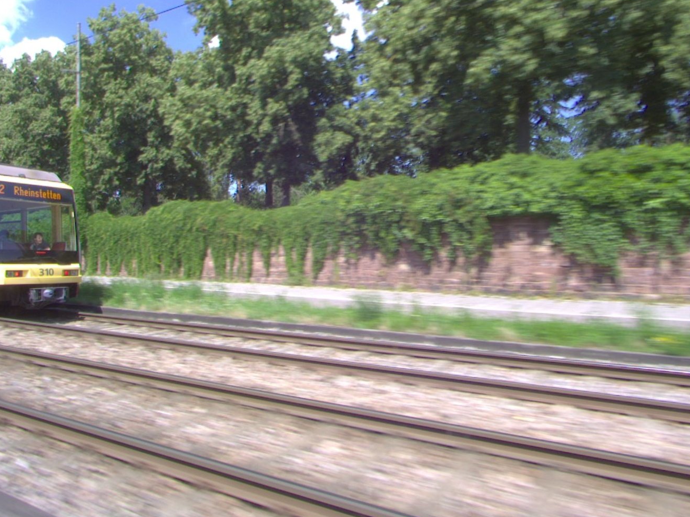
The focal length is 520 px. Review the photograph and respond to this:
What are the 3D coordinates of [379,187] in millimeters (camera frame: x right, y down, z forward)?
(1030, -2013, 15269)

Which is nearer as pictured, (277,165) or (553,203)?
(553,203)

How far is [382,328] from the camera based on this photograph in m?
8.92

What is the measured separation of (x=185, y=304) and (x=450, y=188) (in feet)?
24.2

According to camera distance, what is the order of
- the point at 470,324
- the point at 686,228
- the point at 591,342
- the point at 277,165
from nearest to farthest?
the point at 591,342
the point at 470,324
the point at 686,228
the point at 277,165

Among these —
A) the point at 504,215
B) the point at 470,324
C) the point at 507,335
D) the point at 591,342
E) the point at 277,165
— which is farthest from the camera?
the point at 277,165

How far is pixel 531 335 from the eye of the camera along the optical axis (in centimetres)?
771

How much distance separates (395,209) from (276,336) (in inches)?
267

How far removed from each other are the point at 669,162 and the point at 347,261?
353 inches

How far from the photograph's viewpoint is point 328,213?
16.4 m

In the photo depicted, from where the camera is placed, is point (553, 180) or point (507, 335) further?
point (553, 180)

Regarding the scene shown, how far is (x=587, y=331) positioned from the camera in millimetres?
7583

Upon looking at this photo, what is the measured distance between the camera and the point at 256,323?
10153mm

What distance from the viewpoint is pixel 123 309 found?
12.4 meters

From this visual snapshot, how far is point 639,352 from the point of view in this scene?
687cm

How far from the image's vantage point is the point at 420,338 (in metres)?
8.34

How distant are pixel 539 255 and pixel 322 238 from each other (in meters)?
6.91

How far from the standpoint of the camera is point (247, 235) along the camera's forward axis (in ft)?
62.1

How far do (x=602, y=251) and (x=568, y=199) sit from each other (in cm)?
138

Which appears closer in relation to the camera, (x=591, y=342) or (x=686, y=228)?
(x=591, y=342)

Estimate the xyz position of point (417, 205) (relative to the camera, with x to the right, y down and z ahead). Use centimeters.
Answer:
(200, -140, 1406)

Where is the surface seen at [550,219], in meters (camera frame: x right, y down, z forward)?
(5.02, -0.91, 12.51)

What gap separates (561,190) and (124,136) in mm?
25708
